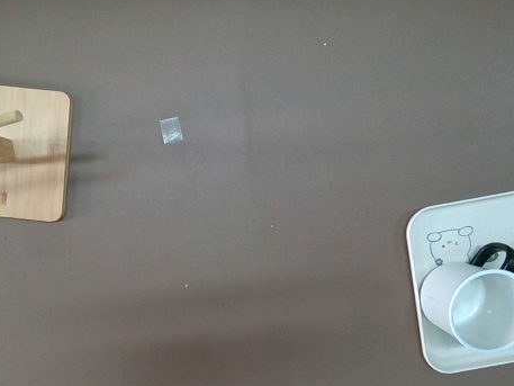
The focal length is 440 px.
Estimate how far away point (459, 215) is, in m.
0.548
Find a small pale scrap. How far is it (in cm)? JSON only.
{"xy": [171, 131], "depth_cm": 54.0}
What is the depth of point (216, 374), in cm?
56.7
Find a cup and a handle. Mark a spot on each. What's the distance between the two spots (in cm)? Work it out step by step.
Cup: pixel (481, 305), depth ≈ 55.3 cm
Handle: pixel (484, 254), depth ≈ 53.2 cm
Gap across the image ≈ 6.6 cm
Depth gap = 55.3 - 53.2 = 2.1 cm
Distance = √(gap across the image² + depth gap²) = √(6.6² + 2.1²) = 6.9 cm
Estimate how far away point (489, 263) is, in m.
0.553
